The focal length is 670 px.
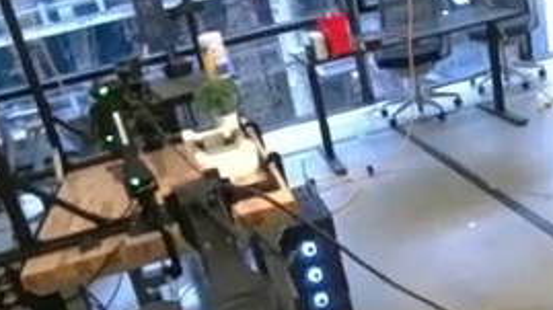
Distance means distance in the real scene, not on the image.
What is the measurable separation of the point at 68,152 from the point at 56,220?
818mm

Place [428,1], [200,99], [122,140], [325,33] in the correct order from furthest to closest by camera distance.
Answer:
[428,1], [325,33], [200,99], [122,140]

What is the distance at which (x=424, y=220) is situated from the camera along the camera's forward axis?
138.99 inches

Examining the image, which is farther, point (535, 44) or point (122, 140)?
point (535, 44)

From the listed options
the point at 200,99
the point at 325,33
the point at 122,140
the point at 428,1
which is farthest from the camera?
the point at 428,1

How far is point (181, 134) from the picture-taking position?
8.785 feet

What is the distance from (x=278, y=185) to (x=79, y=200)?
2.286 feet

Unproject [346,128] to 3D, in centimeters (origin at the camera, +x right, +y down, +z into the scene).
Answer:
(54.9, -19.8, 517.9)

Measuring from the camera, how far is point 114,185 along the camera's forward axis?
7.656 ft

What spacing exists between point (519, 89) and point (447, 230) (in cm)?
234.6

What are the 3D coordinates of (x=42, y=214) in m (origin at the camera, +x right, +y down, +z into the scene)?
(-0.750, 0.198, 2.240)

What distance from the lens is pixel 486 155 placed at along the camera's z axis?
422.8 cm

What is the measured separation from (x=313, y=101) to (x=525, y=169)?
5.518 ft

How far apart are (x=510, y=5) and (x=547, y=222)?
2.358 m

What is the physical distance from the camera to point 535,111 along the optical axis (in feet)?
15.849

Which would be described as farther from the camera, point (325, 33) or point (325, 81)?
point (325, 81)

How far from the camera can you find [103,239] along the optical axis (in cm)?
191.6

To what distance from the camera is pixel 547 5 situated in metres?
5.043

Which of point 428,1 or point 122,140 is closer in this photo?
point 122,140

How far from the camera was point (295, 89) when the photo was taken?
5.086 m

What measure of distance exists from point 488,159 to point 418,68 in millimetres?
1156

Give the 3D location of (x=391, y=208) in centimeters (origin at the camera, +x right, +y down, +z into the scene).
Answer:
(66.4, 30.7, 378.3)

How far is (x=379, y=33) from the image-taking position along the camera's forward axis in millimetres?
4791
